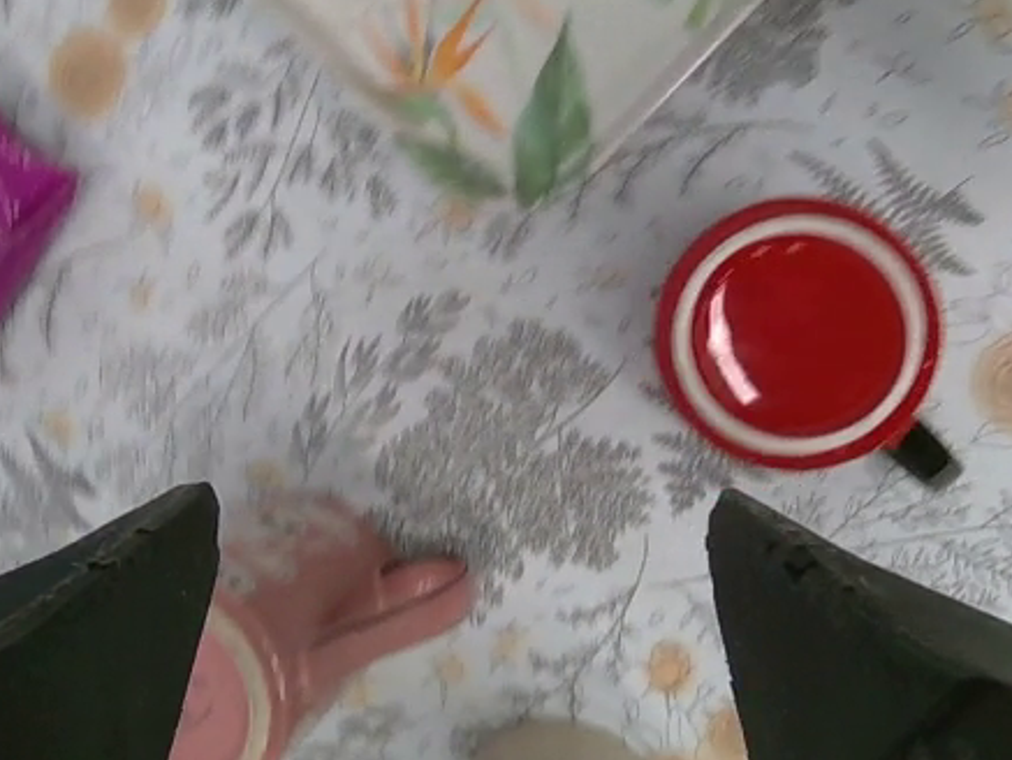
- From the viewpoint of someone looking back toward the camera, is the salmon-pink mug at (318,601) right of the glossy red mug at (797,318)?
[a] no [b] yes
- [b]
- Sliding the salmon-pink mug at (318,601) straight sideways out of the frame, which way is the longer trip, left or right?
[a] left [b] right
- [b]
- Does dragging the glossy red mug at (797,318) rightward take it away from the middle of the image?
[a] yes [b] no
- [a]
